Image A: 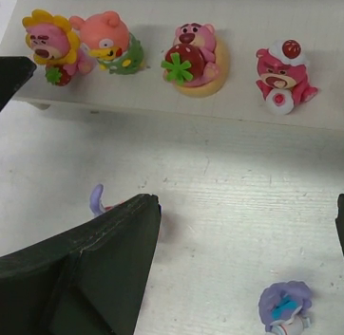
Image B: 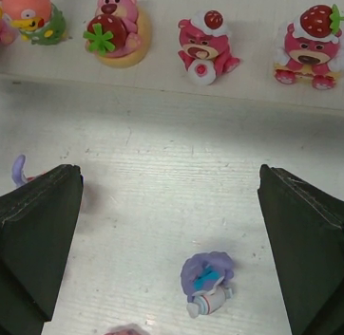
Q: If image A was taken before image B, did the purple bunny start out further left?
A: no
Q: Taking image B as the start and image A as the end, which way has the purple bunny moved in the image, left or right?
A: right
